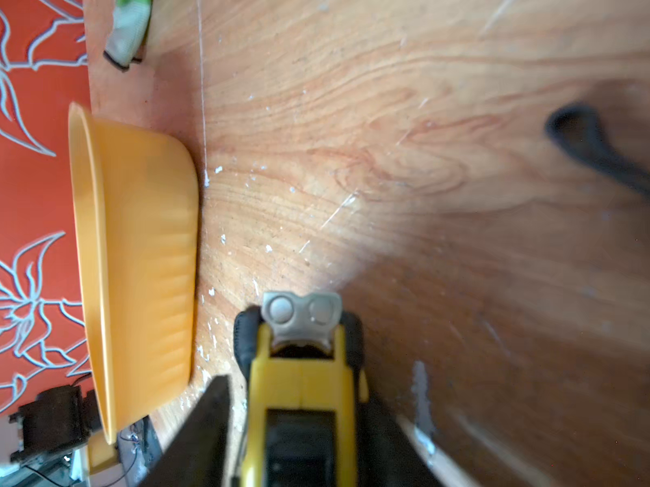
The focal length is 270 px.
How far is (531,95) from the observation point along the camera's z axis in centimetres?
6.9

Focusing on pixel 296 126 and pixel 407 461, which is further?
pixel 296 126

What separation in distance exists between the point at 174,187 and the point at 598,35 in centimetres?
19.1

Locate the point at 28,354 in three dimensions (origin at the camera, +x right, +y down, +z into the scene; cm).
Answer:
(-69.4, 24.3, 56.5)

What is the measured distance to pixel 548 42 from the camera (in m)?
0.066

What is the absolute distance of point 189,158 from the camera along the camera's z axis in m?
0.187

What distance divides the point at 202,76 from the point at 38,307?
0.737 metres

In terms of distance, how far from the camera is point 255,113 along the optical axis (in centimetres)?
14.0

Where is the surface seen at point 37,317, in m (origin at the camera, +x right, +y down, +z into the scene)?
(-0.669, 0.160, 0.561)

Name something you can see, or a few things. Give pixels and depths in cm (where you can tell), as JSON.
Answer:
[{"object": "storage box", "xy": [141, 253], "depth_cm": 16.1}, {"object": "yellow tape measure", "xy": [303, 421]}]

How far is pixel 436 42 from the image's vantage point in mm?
81

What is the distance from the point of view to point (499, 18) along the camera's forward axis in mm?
71

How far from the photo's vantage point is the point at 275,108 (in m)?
0.129

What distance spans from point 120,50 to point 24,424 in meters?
0.476

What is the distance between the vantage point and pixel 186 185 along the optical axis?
0.586ft

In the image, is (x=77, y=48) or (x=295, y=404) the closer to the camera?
(x=295, y=404)

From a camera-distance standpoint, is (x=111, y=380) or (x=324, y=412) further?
(x=111, y=380)

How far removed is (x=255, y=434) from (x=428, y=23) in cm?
11.3
